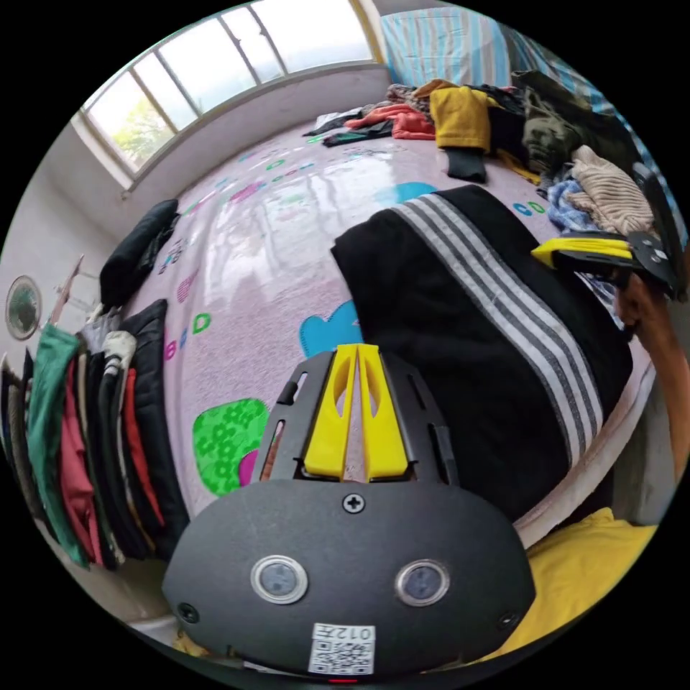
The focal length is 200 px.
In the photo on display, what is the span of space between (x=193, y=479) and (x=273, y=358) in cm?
19.7

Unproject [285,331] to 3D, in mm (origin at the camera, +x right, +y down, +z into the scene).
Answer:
(-75, -23, 228)

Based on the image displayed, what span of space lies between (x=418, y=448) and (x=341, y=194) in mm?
413

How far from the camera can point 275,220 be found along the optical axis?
32.6cm

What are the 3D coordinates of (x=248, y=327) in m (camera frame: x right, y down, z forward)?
(-0.133, -0.031, 0.243)

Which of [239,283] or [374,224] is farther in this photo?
[239,283]

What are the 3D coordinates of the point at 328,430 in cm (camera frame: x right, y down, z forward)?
(-0.8, 3.1, 7.5)

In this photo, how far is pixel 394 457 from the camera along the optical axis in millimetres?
65

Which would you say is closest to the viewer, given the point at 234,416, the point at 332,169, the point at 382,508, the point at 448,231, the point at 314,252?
the point at 382,508

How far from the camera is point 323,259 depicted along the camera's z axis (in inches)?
10.06

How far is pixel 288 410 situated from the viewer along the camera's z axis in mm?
81

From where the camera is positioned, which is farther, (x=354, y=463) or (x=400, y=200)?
(x=400, y=200)

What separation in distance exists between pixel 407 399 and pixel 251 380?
190mm

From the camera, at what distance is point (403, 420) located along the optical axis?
0.253 ft

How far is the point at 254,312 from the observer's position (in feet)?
0.819

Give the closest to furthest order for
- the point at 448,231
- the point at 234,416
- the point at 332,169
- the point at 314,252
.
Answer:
the point at 448,231
the point at 234,416
the point at 314,252
the point at 332,169

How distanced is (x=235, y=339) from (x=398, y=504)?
262 mm

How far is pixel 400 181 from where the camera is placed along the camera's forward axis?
0.969 feet

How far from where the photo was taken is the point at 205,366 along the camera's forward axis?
237 mm

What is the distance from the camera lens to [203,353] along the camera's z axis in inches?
9.68

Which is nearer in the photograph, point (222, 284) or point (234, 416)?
point (234, 416)

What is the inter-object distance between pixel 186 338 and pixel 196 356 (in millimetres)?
61

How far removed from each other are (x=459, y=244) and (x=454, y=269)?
2.9cm
